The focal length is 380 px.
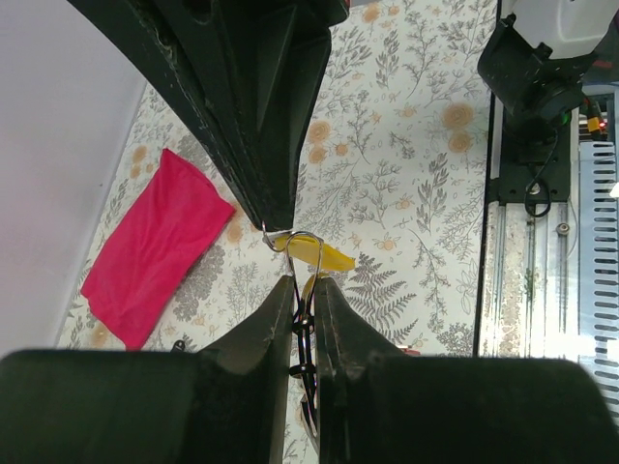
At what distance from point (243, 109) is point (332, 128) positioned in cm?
48.0

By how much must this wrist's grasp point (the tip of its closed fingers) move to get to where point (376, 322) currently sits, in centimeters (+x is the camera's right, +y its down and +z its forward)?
(8.2, 8.5, 30.7)

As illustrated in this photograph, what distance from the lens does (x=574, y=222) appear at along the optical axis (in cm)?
39.9

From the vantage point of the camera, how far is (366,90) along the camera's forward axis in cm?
57.2

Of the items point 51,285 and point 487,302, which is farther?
point 51,285

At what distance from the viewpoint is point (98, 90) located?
768mm

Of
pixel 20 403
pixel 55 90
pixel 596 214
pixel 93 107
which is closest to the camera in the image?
pixel 20 403

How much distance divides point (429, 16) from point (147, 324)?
0.645 metres

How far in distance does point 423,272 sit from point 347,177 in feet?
0.571

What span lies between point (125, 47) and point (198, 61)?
0.078 feet

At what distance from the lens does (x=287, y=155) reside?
144 millimetres

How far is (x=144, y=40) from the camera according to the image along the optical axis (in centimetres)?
10.7

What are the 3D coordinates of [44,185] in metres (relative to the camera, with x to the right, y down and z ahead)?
(-0.493, -0.095, 0.686)

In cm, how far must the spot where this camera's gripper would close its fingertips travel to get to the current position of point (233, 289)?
43.1

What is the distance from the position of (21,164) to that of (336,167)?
554mm

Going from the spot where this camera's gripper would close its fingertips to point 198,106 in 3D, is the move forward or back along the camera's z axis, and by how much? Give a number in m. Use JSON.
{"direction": "back", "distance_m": 0.033}

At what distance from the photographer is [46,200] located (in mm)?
692

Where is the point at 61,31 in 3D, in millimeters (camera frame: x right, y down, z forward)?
(-470, -386, 698)

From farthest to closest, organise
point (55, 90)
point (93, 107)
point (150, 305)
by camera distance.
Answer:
point (93, 107) > point (55, 90) > point (150, 305)

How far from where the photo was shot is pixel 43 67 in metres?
0.673

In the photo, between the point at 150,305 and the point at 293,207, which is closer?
the point at 293,207

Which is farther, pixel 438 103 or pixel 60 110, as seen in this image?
pixel 60 110

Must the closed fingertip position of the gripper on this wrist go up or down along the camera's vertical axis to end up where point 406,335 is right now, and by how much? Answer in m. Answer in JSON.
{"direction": "down", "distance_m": 0.097}

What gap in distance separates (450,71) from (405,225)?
23.3 cm

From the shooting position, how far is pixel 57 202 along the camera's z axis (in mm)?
710

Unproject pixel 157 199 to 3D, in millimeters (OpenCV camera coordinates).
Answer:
(-277, -67, 671)

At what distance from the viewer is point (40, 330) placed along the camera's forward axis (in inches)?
27.33
